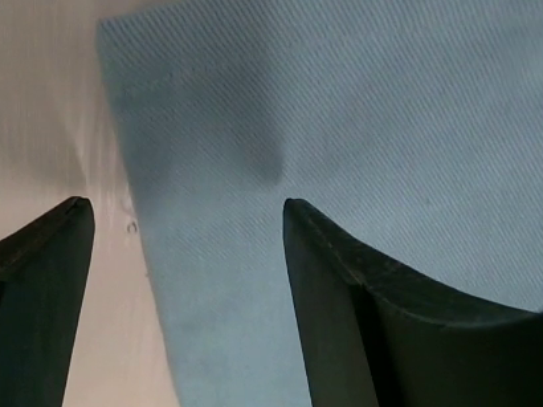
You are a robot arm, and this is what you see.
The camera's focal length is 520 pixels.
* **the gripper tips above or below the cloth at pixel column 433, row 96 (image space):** below
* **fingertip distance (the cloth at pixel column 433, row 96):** 8 cm
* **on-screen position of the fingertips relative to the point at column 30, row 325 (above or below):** above
